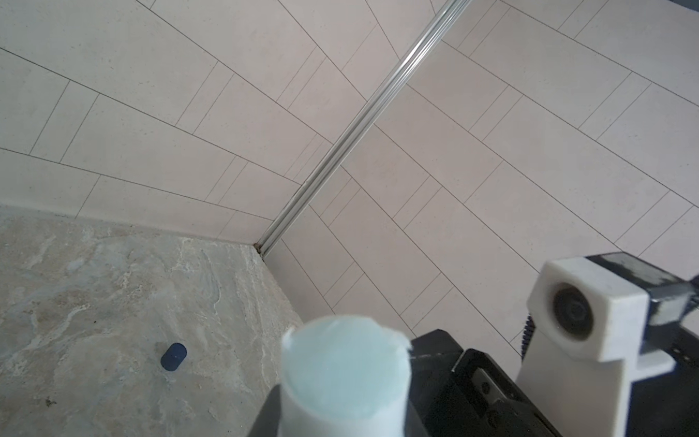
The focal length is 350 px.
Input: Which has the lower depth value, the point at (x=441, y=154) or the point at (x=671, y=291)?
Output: Measured from the camera, the closer of the point at (x=441, y=154) and the point at (x=671, y=291) is the point at (x=671, y=291).
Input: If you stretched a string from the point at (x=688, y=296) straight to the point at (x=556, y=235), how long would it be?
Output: Measured point to point, the point at (x=688, y=296) and the point at (x=556, y=235) are 62.3 cm apart.
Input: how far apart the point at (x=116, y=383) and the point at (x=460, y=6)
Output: As the crow flies, the point at (x=116, y=383) to the point at (x=460, y=6) is 94.6 cm.
